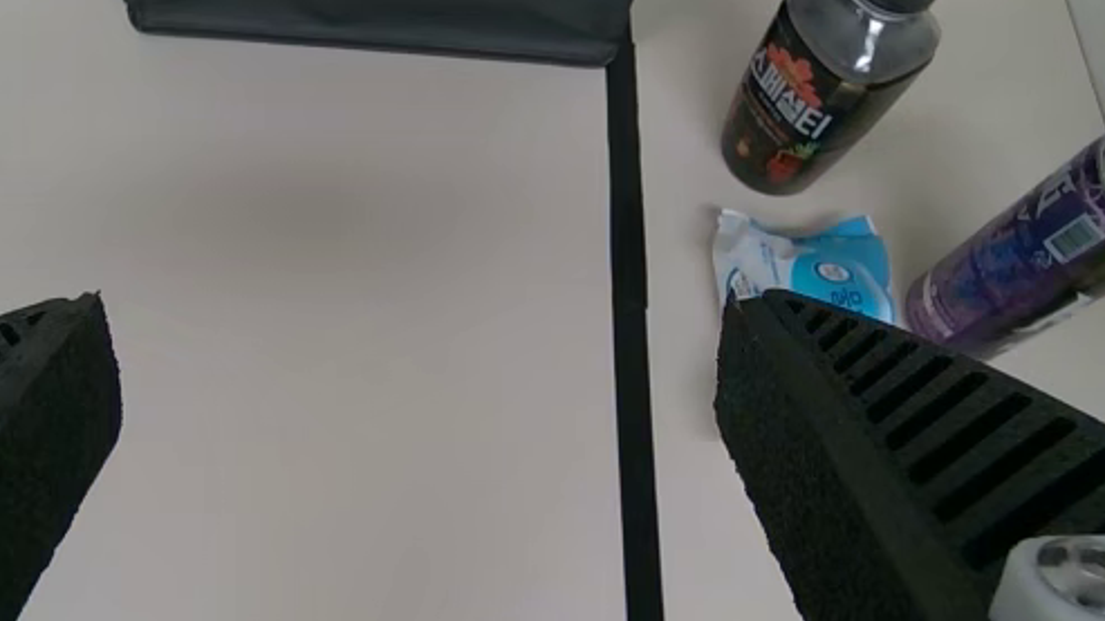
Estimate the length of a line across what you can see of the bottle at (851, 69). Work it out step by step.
Physical size ≈ 7.5 cm
Edge pixels: (782, 0), (891, 109)
Size in the image = √((891 - 782)² + (109 - 0)²) = 154 px
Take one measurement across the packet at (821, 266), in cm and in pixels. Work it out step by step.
Physical size ≈ 8.7 cm
Edge pixels: (713, 261), (889, 270)
Size in the image = √((889 - 713)² + (270 - 261)²) = 176 px
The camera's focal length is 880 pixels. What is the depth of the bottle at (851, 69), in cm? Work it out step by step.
Distance from the camera = focal length · physical size / size in the image = 880 · 7.5 / 154 = 42.9 cm
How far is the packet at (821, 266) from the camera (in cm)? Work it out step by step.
Distance from the camera = focal length · physical size / size in the image = 880 · 8.7 / 176 = 43.5 cm
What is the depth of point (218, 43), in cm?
51.9
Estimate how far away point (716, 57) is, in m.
0.549
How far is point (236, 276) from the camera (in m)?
0.460
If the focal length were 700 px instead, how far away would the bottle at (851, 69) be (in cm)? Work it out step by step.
Distance from the camera = focal length · physical size / size in the image = 700 · 7.5 / 154 = 34.1 cm
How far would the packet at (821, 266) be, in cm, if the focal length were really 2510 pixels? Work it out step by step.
Distance from the camera = focal length · physical size / size in the image = 2510 · 8.7 / 176 = 124.1 cm
